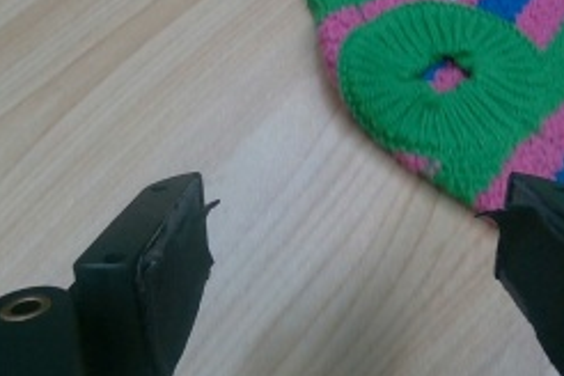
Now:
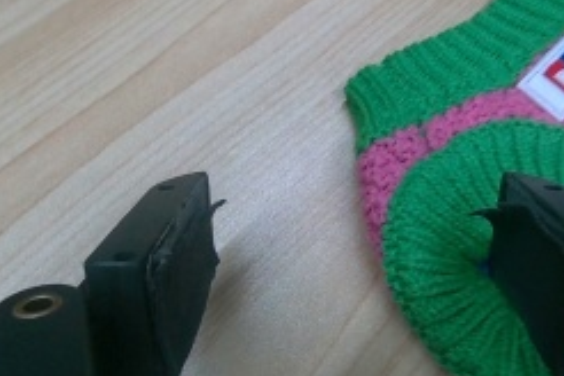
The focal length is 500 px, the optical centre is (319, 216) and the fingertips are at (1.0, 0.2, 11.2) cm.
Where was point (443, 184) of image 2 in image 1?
[375, 39]
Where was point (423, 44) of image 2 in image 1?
out of view
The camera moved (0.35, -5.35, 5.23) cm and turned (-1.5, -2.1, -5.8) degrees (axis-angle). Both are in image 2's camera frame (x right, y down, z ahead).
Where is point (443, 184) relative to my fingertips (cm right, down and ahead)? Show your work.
Same point in image 1: (375, 39)
Lens distortion: small
With the camera's turn undone = (375, 39) rotated by (1.5, 2.1, 5.8) degrees = (413, 31)
Shift in y = 31 - 184 = -153 px
Pixels from centre = 31 - 216 = -185 px
Depth = (focal length * move down - pixels from centre * move ahead) / shift = (500 * (-5.35) - (-185) * 5.23) / (-153) = (-2675 - (-967.55)) / (-153) = -1707.45 / (-153) = 11.2 cm
Right of the camera = (x - centre x) * depth / focal length = (443 - 319) * 11.2 / 500 = 2.8 cm
Down from the camera = (y - centre y) * depth / focal length = (184 - 216) * 11.2 / 500 = -0.7 cm
Offset = (right, down, depth) - fingertips = (2.8, -0.7, 11.2) - (1.0, 0.2, 11.2) = (1.8, -0.9, 0.0) cm
If I closed now, would that point be between the fingertips? yes
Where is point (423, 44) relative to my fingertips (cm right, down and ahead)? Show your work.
Same point in image 1: out of view, so can't triangulate
Depth ≈ 13.2 cm
Right of the camera = (x - centre x) * depth / focal length = (423 - 319) * 13.2 / 500 = 2.7 cm
Down from the camera = (y - centre y) * depth / focal length = (44 - 216) * 13.2 / 500 = -4.5 cm
Offset = (right, down, depth) - fingertips = (2.7, -4.5, 13.2) - (1.0, 0.2, 11.2) = (1.7, -4.7, 2.0) cm
If I closed now, would that point be between the fingertips? no
